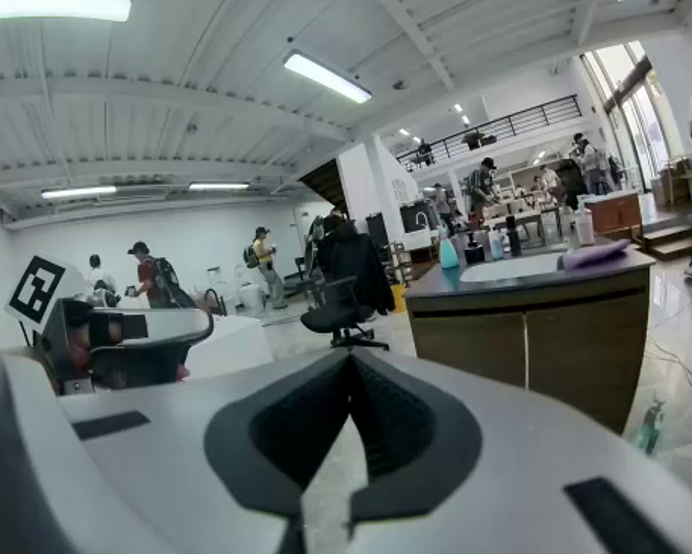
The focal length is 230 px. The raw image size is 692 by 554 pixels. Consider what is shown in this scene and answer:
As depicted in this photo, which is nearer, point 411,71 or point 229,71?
point 229,71

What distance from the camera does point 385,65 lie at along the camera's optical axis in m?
1.945

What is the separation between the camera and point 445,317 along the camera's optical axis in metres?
0.756

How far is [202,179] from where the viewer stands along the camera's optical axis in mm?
3745

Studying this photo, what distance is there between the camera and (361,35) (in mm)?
1436

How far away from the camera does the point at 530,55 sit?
1529mm

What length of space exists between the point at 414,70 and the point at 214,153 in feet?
10.748

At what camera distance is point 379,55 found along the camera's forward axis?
1.750m

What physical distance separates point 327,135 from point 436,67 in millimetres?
1878

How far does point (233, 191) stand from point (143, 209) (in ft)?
6.439

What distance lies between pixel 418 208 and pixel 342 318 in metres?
2.500

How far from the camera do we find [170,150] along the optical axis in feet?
8.336

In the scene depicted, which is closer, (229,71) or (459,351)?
(459,351)

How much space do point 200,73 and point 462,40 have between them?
2831 mm

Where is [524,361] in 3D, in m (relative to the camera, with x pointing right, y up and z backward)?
(0.573, -0.295, -0.630)

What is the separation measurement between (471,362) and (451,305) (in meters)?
0.235

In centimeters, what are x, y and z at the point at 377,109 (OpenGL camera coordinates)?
(50.7, 261.1, -297.5)

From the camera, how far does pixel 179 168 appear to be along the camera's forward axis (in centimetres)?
294.7

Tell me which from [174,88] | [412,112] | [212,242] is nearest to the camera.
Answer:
[174,88]

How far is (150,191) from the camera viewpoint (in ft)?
10.914

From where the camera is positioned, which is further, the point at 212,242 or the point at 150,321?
the point at 212,242

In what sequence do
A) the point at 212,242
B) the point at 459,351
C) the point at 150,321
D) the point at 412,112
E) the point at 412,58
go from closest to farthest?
the point at 150,321 → the point at 459,351 → the point at 412,58 → the point at 412,112 → the point at 212,242

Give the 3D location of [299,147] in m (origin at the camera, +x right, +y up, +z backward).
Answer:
(-0.889, 2.372, -3.744)
